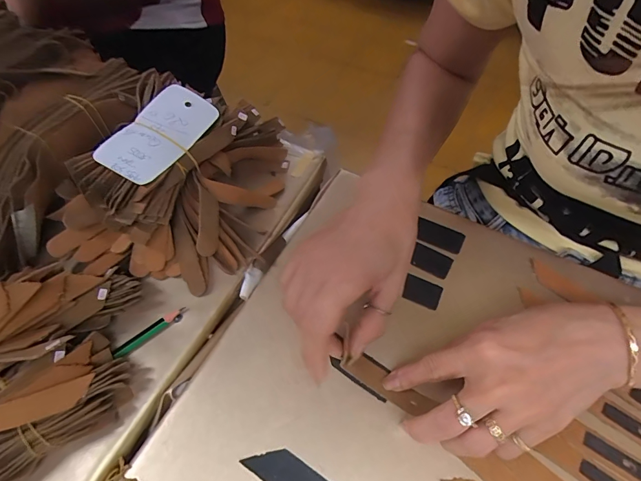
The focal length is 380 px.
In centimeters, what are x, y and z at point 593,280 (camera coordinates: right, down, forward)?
(22.7, 3.4, 31.3)

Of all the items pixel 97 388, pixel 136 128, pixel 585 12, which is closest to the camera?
pixel 585 12

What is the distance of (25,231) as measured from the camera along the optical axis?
0.32 meters

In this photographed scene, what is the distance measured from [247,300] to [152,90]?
213 mm

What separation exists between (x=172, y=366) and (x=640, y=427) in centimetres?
33.3

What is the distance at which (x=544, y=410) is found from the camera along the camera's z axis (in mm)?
216

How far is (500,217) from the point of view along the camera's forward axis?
0.40 m

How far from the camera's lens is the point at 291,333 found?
30.4 cm

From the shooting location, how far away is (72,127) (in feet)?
1.16

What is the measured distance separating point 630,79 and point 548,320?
139 millimetres

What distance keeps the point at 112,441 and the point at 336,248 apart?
0.20 m

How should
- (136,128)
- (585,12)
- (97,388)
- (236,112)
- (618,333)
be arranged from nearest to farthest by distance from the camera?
(585,12) → (618,333) → (97,388) → (136,128) → (236,112)

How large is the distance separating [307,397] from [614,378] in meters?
0.19

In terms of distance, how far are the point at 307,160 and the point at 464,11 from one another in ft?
0.61

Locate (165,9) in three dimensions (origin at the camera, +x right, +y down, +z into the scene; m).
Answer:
(-0.289, -0.431, 0.703)

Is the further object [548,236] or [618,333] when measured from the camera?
[548,236]

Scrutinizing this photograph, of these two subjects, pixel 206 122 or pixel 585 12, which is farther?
pixel 206 122

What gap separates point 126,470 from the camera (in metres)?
0.25

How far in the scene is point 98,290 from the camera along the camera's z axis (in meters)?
0.28

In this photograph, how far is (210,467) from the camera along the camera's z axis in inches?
9.92

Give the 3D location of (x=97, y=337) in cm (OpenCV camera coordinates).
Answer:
(-16.5, 7.2, 27.9)

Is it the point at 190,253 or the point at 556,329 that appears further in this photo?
the point at 190,253

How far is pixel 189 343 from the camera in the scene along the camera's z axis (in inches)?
11.69
